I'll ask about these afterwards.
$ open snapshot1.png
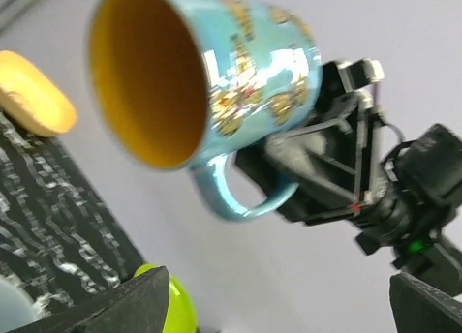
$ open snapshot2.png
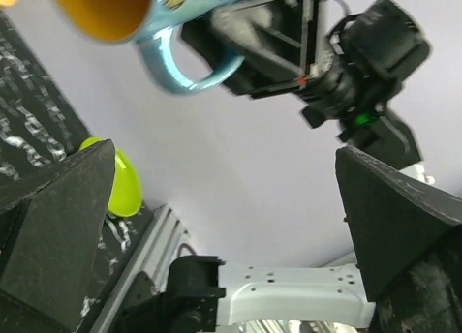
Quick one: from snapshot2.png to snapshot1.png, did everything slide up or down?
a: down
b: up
a
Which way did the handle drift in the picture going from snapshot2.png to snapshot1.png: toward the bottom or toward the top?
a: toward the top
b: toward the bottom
b
